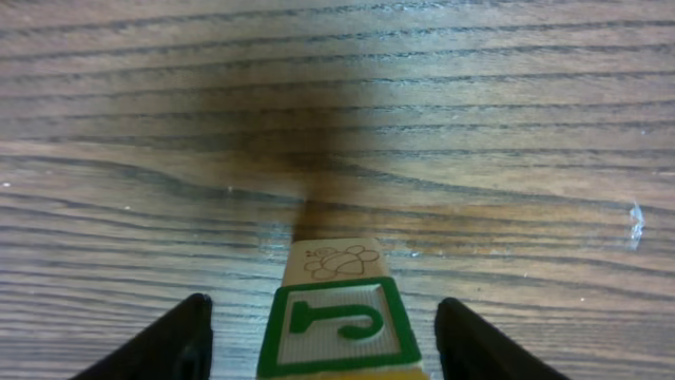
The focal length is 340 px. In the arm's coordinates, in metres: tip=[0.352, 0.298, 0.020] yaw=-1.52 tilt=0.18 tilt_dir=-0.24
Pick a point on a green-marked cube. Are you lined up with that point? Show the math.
Green-marked cube: at (339, 323)
Going straight down, the gripper lands at: (330, 270)
Error right in the image: about 0.001 m
Error up in the image: about 0.012 m, after correcting for the viewing angle (in raw pixels, the point is below the landing spot)
Image right, in the arm's axes = (cos(yaw), sin(yaw)) = (cos(-1.52), sin(-1.52)) = (0.051, -0.999)
Image up, in the arm's axes = (-sin(yaw), cos(yaw)) = (0.999, 0.051)
Move = error right * image right + error up * image up = 0.001 * (0.051, -0.999) + 0.012 * (0.999, 0.051) = (0.012, 0.000) m
New position = tip + move = (0.352, 0.298) + (0.012, 0.000) = (0.364, 0.298) m
Length of the move = sqrt(0.012^2 + 0.000^2) = 0.012 m
Lined up (within 0.02 m)? 0.012 < 0.02, so yes
